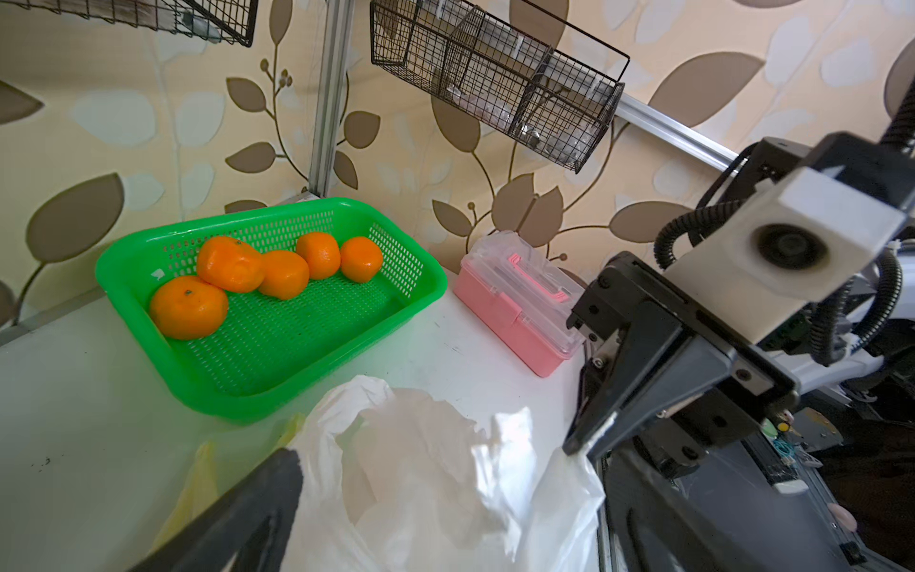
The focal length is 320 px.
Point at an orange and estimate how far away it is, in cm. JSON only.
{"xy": [188, 306], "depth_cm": 37.5}
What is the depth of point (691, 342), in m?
0.151
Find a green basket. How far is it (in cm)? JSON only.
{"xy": [236, 374], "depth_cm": 39.2}
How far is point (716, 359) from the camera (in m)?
0.147
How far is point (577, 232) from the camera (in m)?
0.675
